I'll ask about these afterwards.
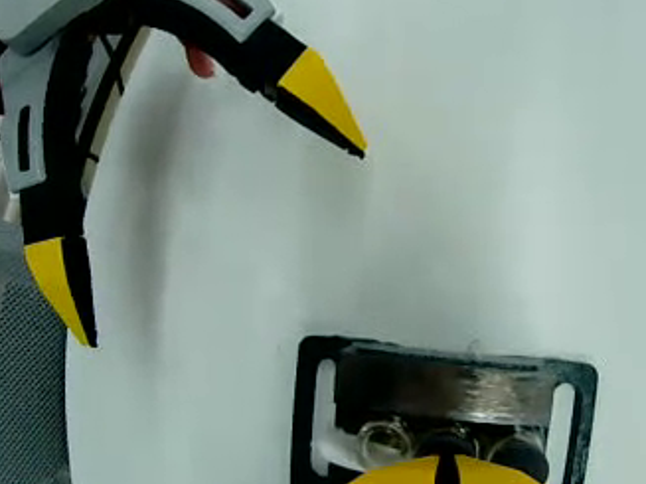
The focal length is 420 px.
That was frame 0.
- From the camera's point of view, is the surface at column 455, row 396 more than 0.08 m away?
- yes
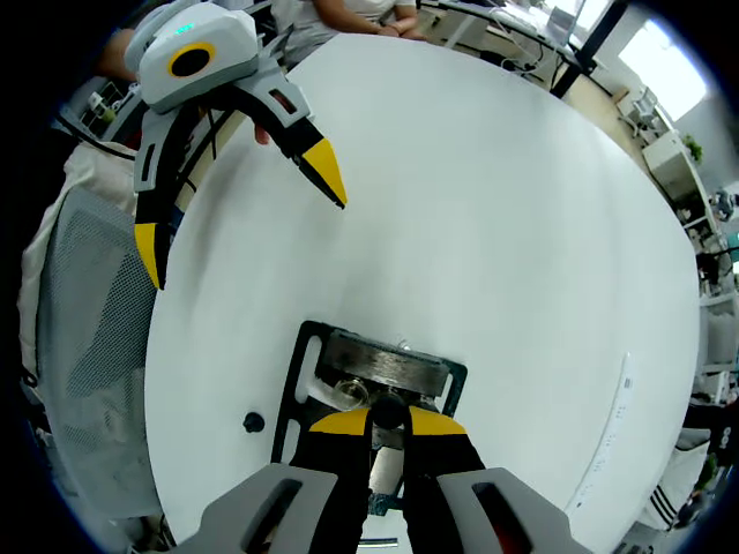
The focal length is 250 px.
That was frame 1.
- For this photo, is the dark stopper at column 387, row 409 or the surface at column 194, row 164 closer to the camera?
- the dark stopper at column 387, row 409
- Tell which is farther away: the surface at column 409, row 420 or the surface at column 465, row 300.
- the surface at column 465, row 300
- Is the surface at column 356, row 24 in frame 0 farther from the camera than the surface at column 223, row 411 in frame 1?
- yes
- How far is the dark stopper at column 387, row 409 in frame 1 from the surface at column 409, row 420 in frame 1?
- 0.020 m
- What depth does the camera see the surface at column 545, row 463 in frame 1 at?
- 0.179 m
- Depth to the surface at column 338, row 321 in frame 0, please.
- 0.198 m
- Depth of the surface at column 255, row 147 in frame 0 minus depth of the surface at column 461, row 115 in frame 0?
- 0.031 m
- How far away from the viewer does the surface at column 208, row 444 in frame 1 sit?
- 0.166 m
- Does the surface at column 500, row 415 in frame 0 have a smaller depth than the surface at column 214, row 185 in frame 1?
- yes
